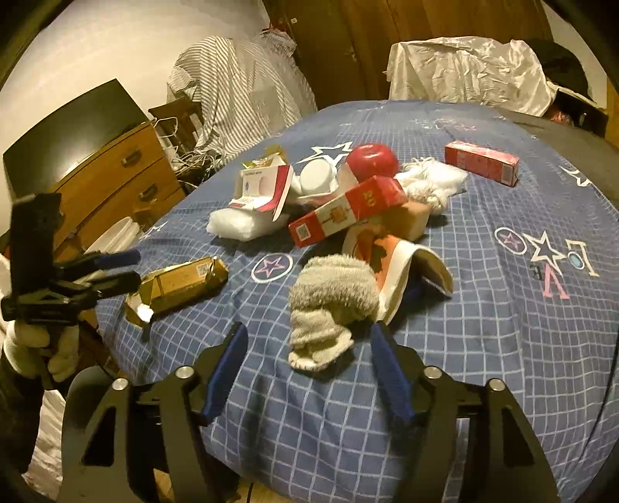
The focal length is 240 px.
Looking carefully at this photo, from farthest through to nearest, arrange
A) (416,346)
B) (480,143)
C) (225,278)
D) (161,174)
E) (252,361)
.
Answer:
1. (161,174)
2. (480,143)
3. (225,278)
4. (252,361)
5. (416,346)

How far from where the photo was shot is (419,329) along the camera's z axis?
0.143m

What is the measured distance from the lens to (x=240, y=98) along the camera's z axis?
1162 mm

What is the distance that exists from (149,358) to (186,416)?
181mm

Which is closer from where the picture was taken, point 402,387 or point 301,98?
point 402,387

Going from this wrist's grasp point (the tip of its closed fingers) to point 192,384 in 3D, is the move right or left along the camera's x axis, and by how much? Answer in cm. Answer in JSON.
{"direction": "left", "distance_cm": 4.3}

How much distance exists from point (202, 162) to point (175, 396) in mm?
1300

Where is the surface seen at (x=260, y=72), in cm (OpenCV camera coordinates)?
(-35.3, -139.5, 128.3)

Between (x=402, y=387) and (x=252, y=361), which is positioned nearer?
(x=402, y=387)

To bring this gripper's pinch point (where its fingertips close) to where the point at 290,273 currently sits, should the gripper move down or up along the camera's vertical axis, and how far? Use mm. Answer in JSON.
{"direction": "up", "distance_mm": 29}

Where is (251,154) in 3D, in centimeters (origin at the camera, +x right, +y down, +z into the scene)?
(-16.2, -30.8, 60.3)

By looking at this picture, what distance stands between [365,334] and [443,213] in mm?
164

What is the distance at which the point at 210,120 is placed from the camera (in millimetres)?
1155

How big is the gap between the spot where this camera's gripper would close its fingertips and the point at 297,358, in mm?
26

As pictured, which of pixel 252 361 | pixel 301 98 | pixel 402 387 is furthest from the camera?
pixel 301 98

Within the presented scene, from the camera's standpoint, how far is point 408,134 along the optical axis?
46.6 cm

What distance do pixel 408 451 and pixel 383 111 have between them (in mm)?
943

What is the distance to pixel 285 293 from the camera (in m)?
0.196

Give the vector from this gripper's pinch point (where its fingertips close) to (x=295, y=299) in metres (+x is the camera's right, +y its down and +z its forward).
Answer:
(-0.009, -0.016, 0.013)

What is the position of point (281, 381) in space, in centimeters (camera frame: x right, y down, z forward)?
(-1.8, 7.5, 14.0)

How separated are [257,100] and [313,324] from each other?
1.597 meters

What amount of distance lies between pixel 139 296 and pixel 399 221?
0.260 m

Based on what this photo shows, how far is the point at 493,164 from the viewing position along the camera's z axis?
25.2 cm

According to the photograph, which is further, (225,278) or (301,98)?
(301,98)

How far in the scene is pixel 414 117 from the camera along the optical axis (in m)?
0.597

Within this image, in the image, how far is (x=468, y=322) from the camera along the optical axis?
0.436ft

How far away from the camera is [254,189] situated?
270 millimetres
